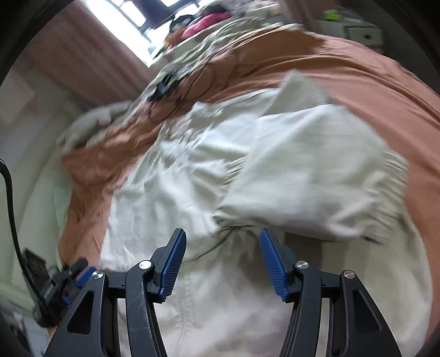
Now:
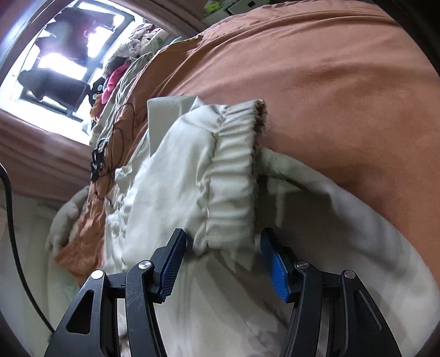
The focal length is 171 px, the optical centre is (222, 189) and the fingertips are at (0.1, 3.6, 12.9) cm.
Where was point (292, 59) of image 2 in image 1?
[416, 139]
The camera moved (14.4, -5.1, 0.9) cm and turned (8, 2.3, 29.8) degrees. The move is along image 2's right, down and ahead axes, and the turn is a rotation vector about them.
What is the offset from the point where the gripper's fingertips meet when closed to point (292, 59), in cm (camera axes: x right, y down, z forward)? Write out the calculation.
In image 1: (416, 139)
Lens distortion: too large to triangulate
Estimated depth ~ 15.0 cm
Right of the camera ~ 8.7 cm
Down from the camera ~ -16.0 cm
Offset = (right, down, depth) - fingertips = (8.7, -16.0, 15.0) - (0.1, 3.6, 12.9) = (8.6, -19.6, 2.1) cm
Between the fingers? no
